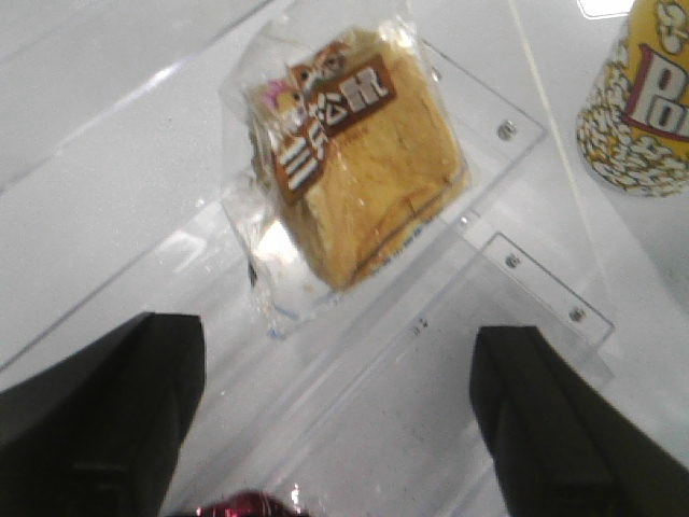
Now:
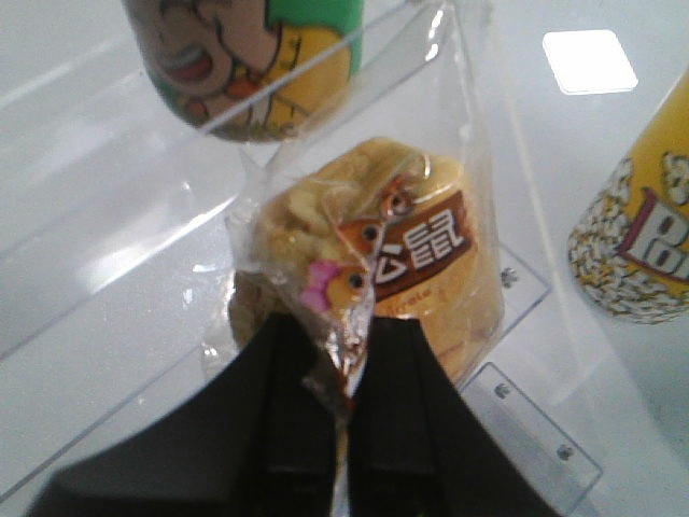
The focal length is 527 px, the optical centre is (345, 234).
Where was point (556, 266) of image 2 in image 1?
[564, 150]
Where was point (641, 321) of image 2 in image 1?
[651, 193]
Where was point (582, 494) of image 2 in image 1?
[595, 351]
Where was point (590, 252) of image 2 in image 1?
[596, 127]
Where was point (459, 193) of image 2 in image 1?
moved
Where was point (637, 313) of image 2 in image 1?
[647, 185]
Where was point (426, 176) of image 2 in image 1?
moved
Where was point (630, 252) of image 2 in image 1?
[633, 117]
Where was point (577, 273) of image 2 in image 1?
[586, 151]
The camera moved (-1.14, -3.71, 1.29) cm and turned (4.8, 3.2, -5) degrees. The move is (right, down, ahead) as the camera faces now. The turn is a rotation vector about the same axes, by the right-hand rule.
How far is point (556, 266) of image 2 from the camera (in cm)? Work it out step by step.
In image 1: (564, 150)
Lens distortion: small
With the camera's turn undone = (564, 150) rotated by (-4.8, -3.2, 5) degrees = (533, 214)
Shift in y = 214 - 266 = -52 px
Pixels from centre = 214 - 234 = -20 px
Depth = (focal length × move down - pixels from centre × move ahead) / shift = (527 × (-3.71) - (-20) × 1.29) / (-52) = (-1955.17 - (-25.8)) / (-52) = -1929.37 / (-52) = 37.1 cm
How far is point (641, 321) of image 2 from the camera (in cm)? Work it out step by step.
In image 1: (651, 193)
Lens distortion: small
With the camera's turn undone = (651, 193) rotated by (-4.8, -3.2, 5) degrees = (613, 262)
Shift in y = 262 - 321 = -59 px
Pixels from centre = 262 - 234 = 28 px
Depth = (focal length × move down - pixels from centre × move ahead) / shift = (527 × (-3.71) - 28 × 1.29) / (-59) = (-1955.17 - 36.12) / (-59) = -1991.29 / (-59) = 33.8 cm
